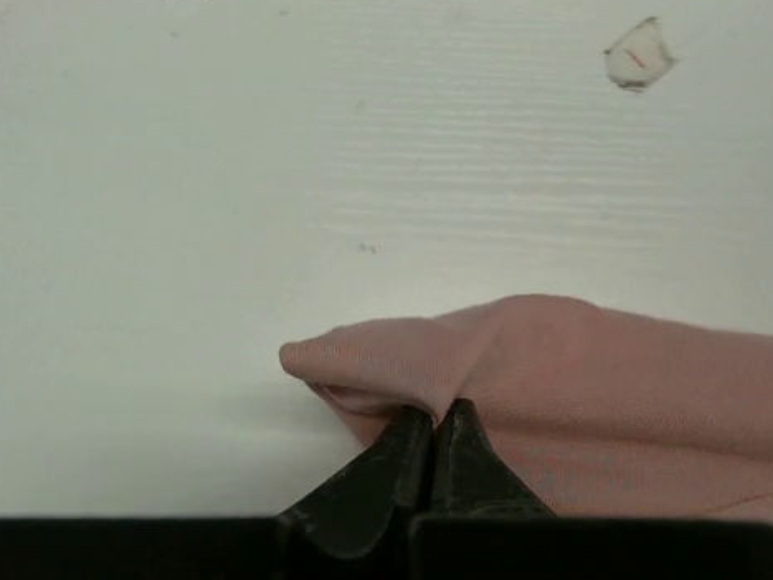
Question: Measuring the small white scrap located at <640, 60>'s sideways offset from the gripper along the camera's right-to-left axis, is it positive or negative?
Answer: negative

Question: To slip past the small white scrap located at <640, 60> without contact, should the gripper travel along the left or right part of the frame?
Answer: left

